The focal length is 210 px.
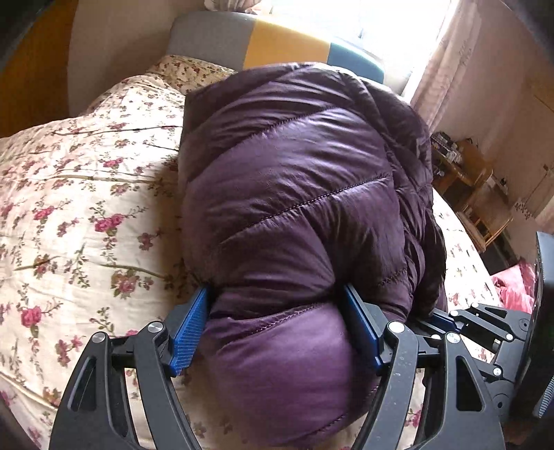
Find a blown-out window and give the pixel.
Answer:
[398,20]

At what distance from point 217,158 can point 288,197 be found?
0.059 meters

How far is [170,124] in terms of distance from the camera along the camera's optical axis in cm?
29.8

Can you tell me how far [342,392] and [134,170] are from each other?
0.288m

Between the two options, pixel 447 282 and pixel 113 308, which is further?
pixel 447 282

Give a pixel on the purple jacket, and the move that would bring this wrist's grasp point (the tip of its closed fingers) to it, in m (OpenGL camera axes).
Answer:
(294, 193), offset (0.009, 0.054, 0.026)

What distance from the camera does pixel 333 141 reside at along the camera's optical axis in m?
0.116

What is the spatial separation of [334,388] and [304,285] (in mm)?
52

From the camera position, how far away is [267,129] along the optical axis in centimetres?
12.6

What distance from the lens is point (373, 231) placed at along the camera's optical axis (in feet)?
0.342

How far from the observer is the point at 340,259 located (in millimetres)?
107

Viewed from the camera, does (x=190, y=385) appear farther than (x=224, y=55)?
No

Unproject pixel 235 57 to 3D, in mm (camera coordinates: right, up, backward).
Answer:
(-175, 747, -679)

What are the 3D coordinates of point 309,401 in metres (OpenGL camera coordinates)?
(0.014, -0.071, -0.069)

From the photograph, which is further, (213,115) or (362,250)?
(213,115)

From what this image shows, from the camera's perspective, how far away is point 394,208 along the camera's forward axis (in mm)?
112

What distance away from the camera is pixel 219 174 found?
0.396ft

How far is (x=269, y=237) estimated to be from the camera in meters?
0.102

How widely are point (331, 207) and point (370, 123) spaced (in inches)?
3.29
